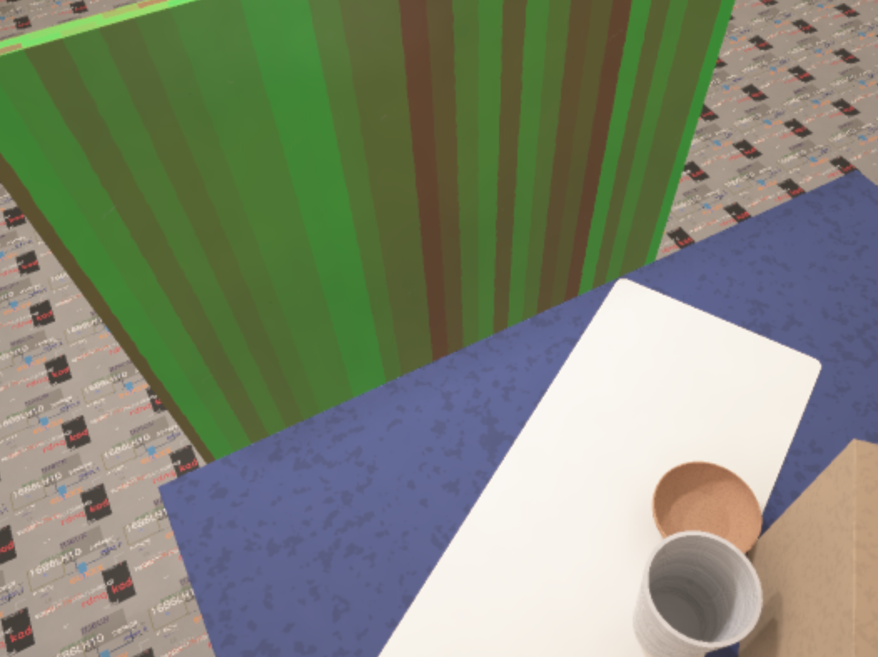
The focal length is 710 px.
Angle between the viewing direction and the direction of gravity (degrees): 37 deg
